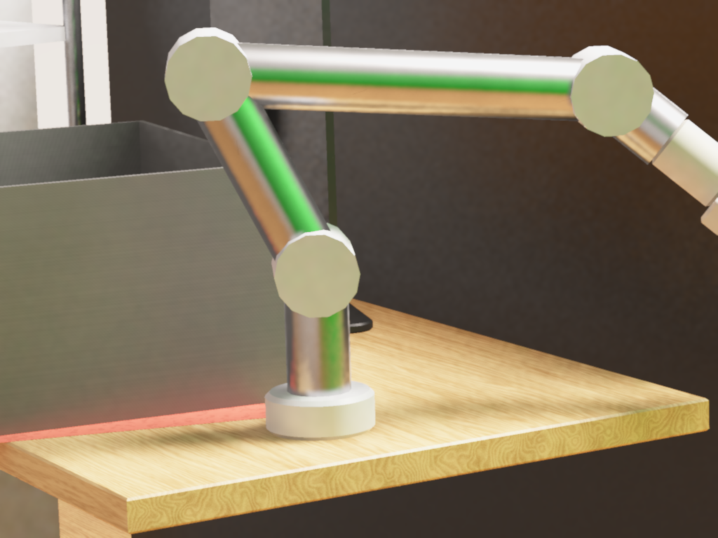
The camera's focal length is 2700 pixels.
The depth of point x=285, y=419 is 2.32 meters.
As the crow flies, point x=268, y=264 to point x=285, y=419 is 0.19 meters.
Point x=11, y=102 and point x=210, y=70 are 1.46 meters apart.
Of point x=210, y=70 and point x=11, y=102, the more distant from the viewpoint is point x=11, y=102.
